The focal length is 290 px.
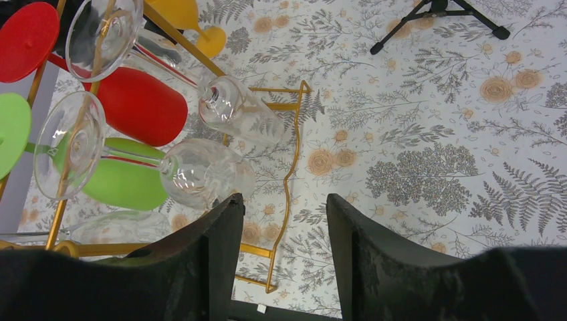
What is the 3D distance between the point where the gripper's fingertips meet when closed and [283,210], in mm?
341

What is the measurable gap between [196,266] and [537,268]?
6.9 centimetres

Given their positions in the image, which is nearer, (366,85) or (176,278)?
(176,278)

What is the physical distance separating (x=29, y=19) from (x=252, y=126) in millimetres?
218

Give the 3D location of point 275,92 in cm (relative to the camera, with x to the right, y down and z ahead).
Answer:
(-2.1, -13.3, 54.0)

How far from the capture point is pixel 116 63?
0.19 meters

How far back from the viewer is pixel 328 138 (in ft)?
1.60

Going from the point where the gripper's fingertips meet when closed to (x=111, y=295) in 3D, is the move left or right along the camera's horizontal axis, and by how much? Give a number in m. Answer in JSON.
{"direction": "left", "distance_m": 0.027}

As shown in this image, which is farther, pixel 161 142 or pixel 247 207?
pixel 247 207

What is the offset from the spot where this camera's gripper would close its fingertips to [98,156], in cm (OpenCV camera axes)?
(-10.8, -2.2, 1.7)

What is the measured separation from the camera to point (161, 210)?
0.57 meters

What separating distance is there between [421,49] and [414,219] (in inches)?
10.86

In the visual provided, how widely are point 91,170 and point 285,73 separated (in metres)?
0.43

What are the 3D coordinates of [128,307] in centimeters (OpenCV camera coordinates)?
(-2.7, 2.5, 4.9)

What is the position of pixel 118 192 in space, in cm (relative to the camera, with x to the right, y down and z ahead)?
(-18.1, 3.1, 31.0)

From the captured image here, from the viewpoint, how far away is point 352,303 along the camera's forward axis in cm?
9.4

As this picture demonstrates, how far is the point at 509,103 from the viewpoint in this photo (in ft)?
1.35

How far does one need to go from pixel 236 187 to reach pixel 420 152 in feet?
0.97

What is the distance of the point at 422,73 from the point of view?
0.46 metres

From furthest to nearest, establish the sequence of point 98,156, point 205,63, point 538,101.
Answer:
1. point 538,101
2. point 205,63
3. point 98,156

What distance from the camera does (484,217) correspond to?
1.283 feet

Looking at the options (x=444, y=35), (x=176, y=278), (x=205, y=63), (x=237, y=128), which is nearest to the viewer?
(x=176, y=278)

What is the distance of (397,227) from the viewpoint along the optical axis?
1.390 feet

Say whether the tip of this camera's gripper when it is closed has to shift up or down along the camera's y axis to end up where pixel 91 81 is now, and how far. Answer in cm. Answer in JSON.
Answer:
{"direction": "up", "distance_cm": 7.3}

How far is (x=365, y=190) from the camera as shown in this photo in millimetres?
450

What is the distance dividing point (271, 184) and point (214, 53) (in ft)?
1.03

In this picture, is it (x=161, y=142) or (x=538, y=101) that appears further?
(x=538, y=101)
